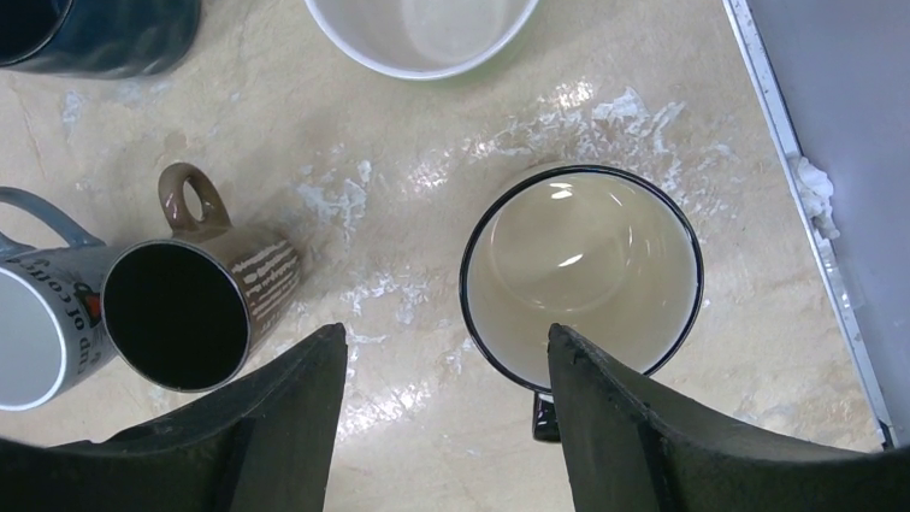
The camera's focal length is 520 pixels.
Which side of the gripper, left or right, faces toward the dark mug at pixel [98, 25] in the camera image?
Left.
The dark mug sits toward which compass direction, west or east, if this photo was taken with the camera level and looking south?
East.
